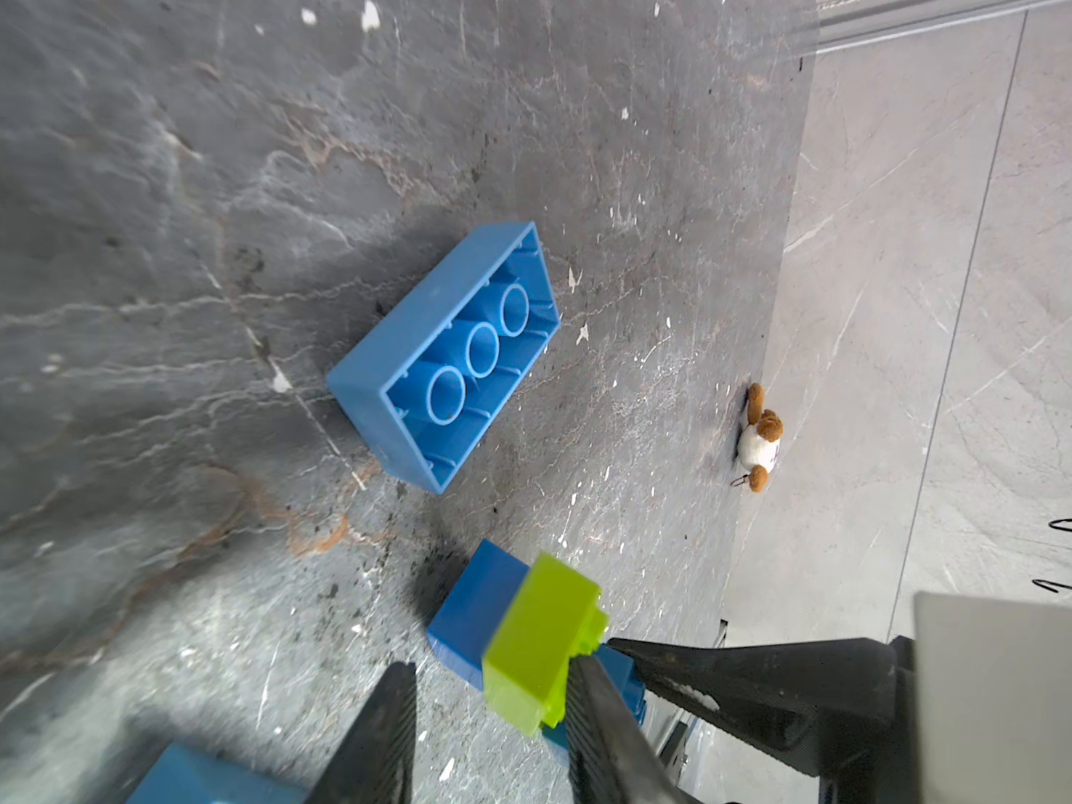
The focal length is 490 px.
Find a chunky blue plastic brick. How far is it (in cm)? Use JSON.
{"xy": [423, 383], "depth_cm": 10.8}
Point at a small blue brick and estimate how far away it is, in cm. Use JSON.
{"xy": [467, 622], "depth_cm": 15.1}
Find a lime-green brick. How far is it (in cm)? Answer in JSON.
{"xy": [554, 624], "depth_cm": 13.7}
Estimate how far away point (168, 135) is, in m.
0.08
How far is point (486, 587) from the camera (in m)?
0.16
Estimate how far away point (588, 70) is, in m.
0.18
